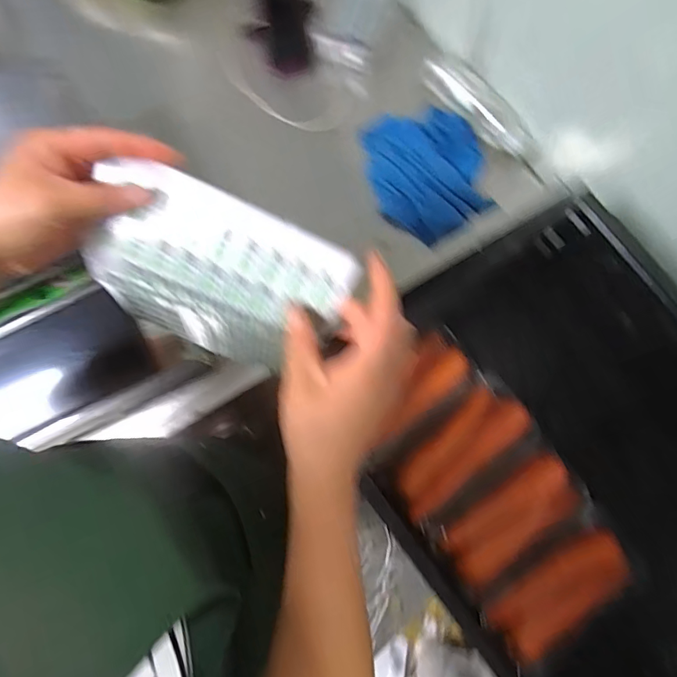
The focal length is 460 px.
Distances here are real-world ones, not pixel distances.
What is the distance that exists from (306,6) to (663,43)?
528mm

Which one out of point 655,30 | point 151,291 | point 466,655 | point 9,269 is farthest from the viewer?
point 466,655

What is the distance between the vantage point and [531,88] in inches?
27.15

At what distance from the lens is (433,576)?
0.49 meters

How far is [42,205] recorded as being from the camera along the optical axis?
305mm

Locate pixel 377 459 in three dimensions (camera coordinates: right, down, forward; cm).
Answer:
(5.2, 16.3, 62.0)

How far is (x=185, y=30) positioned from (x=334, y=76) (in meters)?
0.30

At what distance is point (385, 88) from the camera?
2.415 ft

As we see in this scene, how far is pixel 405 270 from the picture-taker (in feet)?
2.18

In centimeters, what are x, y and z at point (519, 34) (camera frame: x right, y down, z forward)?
(25.4, -42.7, 64.6)

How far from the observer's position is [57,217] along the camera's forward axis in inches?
12.31

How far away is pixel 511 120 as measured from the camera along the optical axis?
0.72m

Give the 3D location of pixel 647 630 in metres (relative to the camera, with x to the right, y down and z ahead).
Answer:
(0.426, 0.403, 0.633)

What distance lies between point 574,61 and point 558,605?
2.383 feet

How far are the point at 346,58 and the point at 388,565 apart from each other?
1.25 meters

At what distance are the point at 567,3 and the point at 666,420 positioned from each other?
60.0 centimetres

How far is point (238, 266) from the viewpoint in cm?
33.1

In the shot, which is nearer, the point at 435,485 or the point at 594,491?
the point at 435,485

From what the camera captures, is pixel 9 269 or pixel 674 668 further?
pixel 674 668

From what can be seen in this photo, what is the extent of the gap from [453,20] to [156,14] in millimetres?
509

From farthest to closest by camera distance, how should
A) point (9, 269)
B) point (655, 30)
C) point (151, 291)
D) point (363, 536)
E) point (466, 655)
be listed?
1. point (363, 536)
2. point (466, 655)
3. point (655, 30)
4. point (151, 291)
5. point (9, 269)

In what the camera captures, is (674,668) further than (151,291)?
Yes

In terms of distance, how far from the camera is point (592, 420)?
751 millimetres
